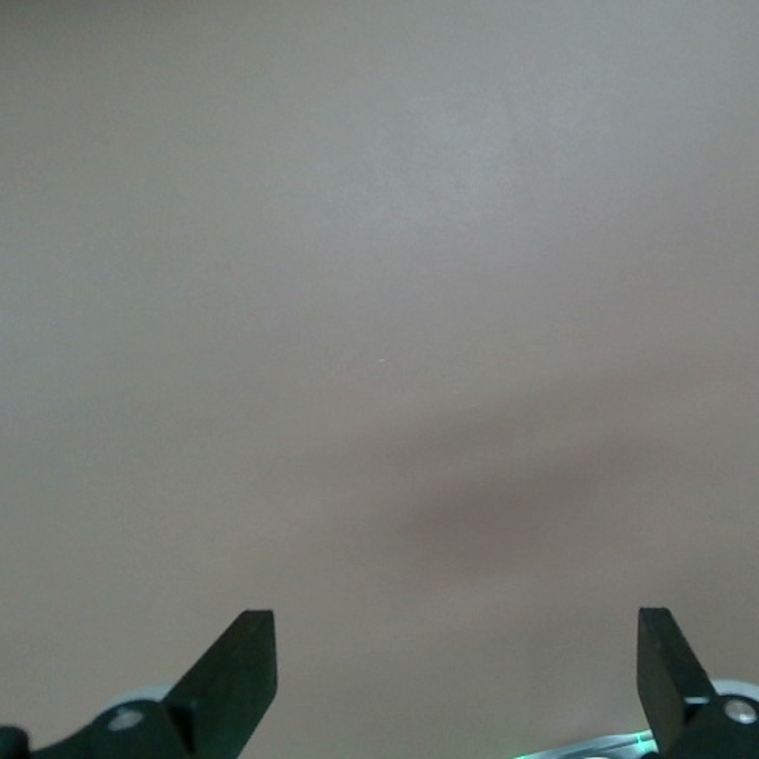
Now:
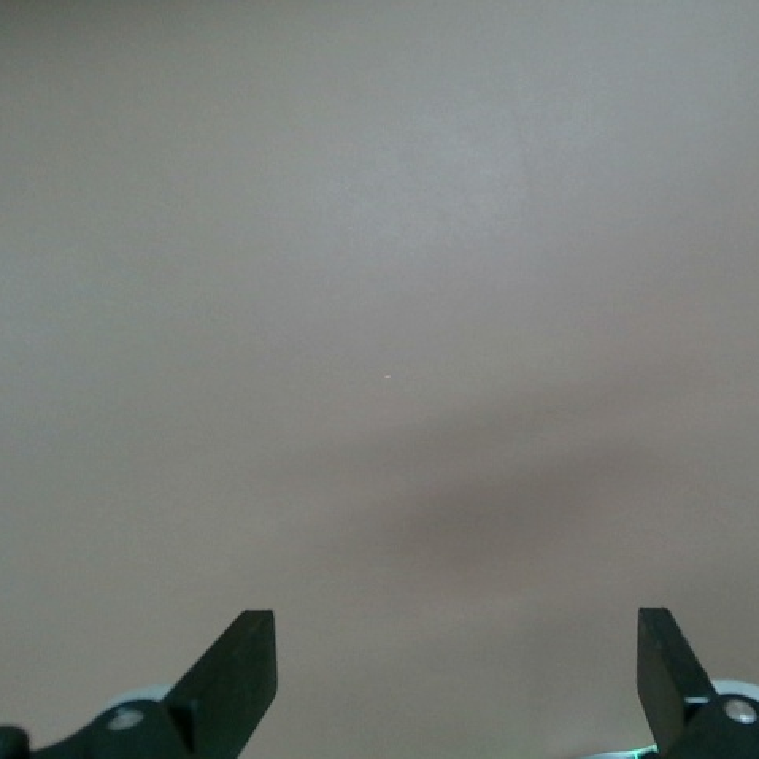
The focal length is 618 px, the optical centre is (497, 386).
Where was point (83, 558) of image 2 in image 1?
[80, 547]
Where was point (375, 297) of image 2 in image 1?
[367, 281]
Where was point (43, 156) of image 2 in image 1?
[30, 143]
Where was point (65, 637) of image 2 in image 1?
[65, 627]
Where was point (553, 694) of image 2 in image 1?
[553, 681]
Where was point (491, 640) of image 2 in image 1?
[490, 627]
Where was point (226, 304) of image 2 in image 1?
[217, 290]
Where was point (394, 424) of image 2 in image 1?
[389, 410]
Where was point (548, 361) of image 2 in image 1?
[543, 343]
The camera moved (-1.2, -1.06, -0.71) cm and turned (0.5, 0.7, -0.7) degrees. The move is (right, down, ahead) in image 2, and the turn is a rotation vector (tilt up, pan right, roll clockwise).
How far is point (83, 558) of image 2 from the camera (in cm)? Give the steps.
Match in image 1: (80, 547)
Lens distortion: small
Corrected for the turn = (80, 547) rotated by (-0.5, -0.7, 0.7) degrees = (66, 549)
Shift in x = 66 − 83 = -17 px
Pixels from centre = 66 − 497 = -431 px
Depth = (focal length × move right − pixels from centre × move ahead) ÷ shift = (618 × (-1.2) − (-431) × (-0.71)) ÷ (-17) = (-741.6 − 306.01) ÷ (-17) = -1047.61 ÷ (-17) = 61.6 cm
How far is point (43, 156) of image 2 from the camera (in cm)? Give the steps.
Match in image 1: (30, 143)
Lens distortion: small
Corrected for the turn = (30, 143) rotated by (-0.5, -0.7, 0.7) degrees = (23, 141)
Shift in x = 23 − 43 = -20 px
Pixels from centre = 23 − 497 = -474 px
Depth = (focal length × move right − pixels from centre × move ahead) ÷ shift = (618 × (-1.2) − (-474) × (-0.71)) ÷ (-20) = (-741.6 − 336.54) ÷ (-20) = -1078.14 ÷ (-20) = 53.9 cm
